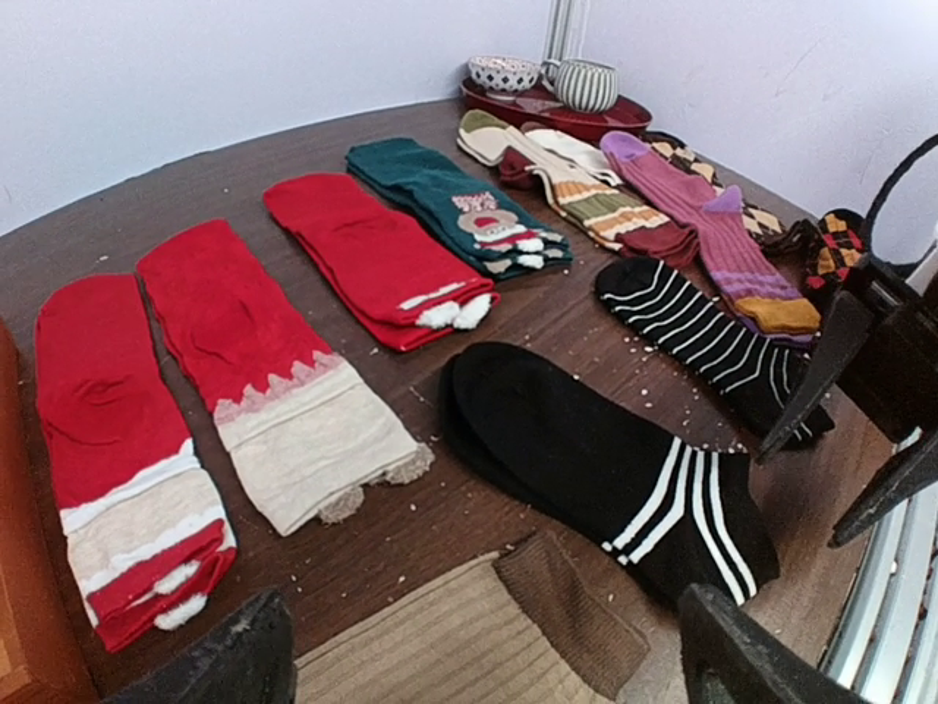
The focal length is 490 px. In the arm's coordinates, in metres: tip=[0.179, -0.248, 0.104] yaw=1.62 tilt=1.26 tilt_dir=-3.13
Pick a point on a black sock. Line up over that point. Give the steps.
Black sock: at (666, 505)
Going straight down, the gripper lands at: (459, 688)
Error right in the picture ≈ 0.095 m
Error up in the picture ≈ 0.083 m
Picture right, in the arm's axes = (cos(yaw), sin(yaw)) = (cos(1.62), sin(1.62)) = (-0.049, 0.999)
Picture up, in the arm's axes = (-sin(yaw), cos(yaw)) = (-0.999, -0.049)
Move = error right · picture right + error up · picture up = 0.095 · (-0.049, 0.999) + 0.083 · (-0.999, -0.049) = (-0.088, 0.091) m
Goal = tip + move = (0.179, -0.248) + (-0.088, 0.091) = (0.091, -0.157) m
Length of the move = √((-0.088)² + 0.091²) = 0.127 m
Lined up to begin with (within 0.02 m)? 0.127 ≥ 0.02, so no
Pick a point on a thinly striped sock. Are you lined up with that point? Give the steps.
Thinly striped sock: at (754, 373)
Going straight down, the gripper lands at: (459, 688)
Error right in the picture ≈ 0.186 m
Error up in the picture ≈ 0.181 m
Picture right, in the arm's axes = (cos(yaw), sin(yaw)) = (cos(1.62), sin(1.62)) = (-0.049, 0.999)
Picture up, in the arm's axes = (-sin(yaw), cos(yaw)) = (-0.999, -0.049)
Move = error right · picture right + error up · picture up = 0.186 · (-0.049, 0.999) + 0.181 · (-0.999, -0.049) = (-0.190, 0.177) m
Goal = tip + move = (0.179, -0.248) + (-0.190, 0.177) = (-0.011, -0.071) m
Length of the move = √((-0.190)² + 0.177²) = 0.260 m
Lined up (within 0.02 m)? 0.260 ≥ 0.02, so no
